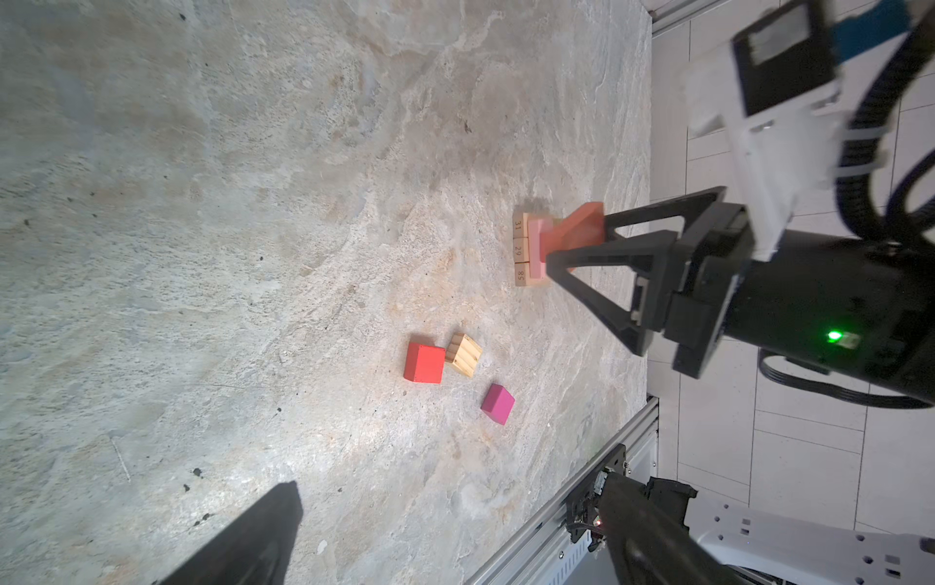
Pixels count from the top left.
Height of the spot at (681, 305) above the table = 18.0 centimeters
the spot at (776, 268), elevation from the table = 21.7 centimeters
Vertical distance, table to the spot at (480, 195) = 0.0 centimeters
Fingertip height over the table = 16.3 centimeters
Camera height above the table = 23.0 centimeters
